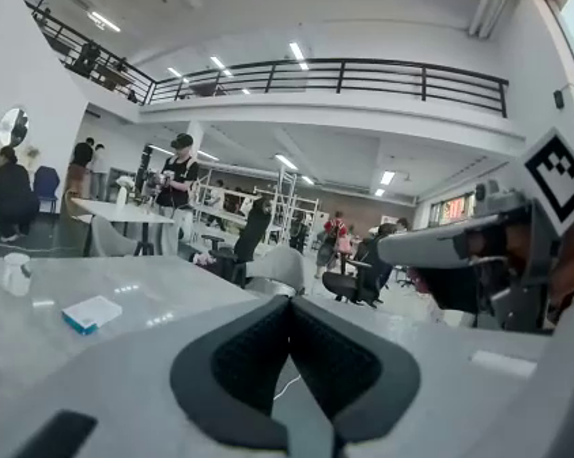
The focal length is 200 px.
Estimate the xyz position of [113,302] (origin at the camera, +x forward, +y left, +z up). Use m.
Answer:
(0.490, 0.499, -0.232)

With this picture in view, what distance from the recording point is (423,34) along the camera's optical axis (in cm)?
234.7

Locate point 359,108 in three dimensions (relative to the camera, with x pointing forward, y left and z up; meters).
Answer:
(2.449, -1.030, 1.667)

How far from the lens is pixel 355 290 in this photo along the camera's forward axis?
1962mm

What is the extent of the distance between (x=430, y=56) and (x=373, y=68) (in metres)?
1.27

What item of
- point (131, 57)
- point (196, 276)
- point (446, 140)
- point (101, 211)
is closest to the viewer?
point (196, 276)

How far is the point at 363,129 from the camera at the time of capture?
8.306ft

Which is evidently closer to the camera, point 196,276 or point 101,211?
point 196,276

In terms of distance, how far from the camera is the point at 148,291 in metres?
0.62

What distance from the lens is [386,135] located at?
2507mm

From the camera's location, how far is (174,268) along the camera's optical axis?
0.87 metres

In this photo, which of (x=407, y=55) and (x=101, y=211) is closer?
(x=101, y=211)

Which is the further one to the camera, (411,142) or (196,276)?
(411,142)

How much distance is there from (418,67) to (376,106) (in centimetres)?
122.9

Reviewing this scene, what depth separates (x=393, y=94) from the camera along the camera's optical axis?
253.0 centimetres

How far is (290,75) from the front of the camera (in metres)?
3.24

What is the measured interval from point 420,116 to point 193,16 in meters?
6.32

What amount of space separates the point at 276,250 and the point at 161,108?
4.58 m

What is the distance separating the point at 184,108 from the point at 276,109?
2210mm

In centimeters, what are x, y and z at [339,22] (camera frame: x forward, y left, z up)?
(294.5, -113.7, 432.8)

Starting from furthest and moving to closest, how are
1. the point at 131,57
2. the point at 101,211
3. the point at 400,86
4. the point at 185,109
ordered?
the point at 131,57 → the point at 185,109 → the point at 400,86 → the point at 101,211

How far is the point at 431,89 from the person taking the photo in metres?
2.36

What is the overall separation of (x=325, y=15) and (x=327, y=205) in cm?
528.1
